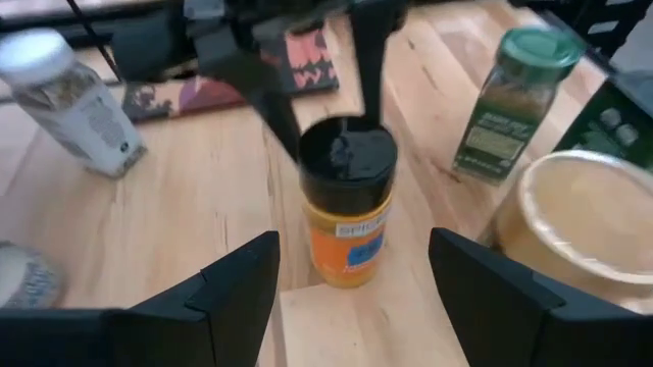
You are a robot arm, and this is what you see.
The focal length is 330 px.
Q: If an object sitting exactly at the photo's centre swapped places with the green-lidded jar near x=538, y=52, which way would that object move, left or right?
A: Right
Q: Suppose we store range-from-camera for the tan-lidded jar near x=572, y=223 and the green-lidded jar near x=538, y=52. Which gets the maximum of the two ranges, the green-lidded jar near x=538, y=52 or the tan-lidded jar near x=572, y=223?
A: The green-lidded jar
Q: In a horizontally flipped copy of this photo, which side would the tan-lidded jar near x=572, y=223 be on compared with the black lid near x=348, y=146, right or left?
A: Left
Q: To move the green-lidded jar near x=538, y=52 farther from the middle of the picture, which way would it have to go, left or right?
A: Right
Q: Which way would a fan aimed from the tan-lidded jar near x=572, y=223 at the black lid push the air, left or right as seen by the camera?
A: Left
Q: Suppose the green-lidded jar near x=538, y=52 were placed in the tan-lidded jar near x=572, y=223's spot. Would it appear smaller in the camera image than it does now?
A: No
